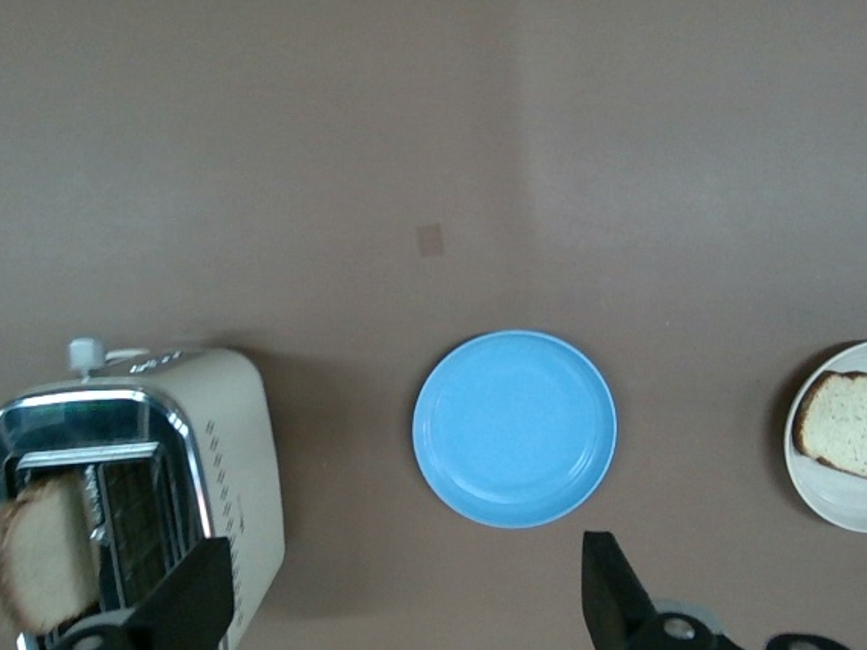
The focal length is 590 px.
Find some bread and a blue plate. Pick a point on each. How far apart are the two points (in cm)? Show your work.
Bread: at (863, 424), depth ≈ 58.0 cm
Blue plate: at (513, 412), depth ≈ 59.2 cm
Offset in the image plane ≈ 34.6 cm
Depth offset = 59.2 − 58.0 = 1.2 cm
Total distance = √(offset in the image plane² + depth offset²) = √(34.6² + 1.2²) = 34.6 cm
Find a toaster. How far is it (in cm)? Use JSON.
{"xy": [164, 431], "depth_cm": 41.2}
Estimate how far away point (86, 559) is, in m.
0.430
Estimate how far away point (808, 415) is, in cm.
57.9
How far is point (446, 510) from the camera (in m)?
0.610
